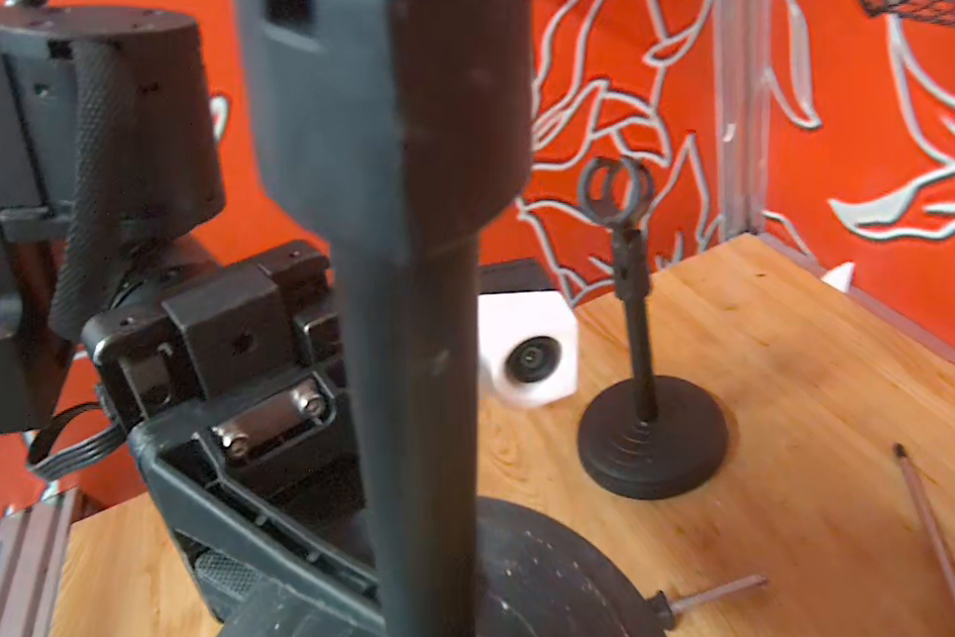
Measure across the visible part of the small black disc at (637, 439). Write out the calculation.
Real size ~ 11.2 cm
Endpoints: (579, 448), (727, 427)
Apparent size = sqrt((727 - 579)**2 + (448 - 427)**2) = 149 px
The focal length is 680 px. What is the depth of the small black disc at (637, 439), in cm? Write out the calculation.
Depth = focal length * real size / apparent size = 680 * 11.2 / 149 = 51.1 cm
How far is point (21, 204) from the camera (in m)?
0.22
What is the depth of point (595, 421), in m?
0.54
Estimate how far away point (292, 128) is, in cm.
6.1
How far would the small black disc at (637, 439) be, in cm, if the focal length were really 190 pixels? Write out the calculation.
Depth = focal length * real size / apparent size = 190 * 11.2 / 149 = 14.3 cm
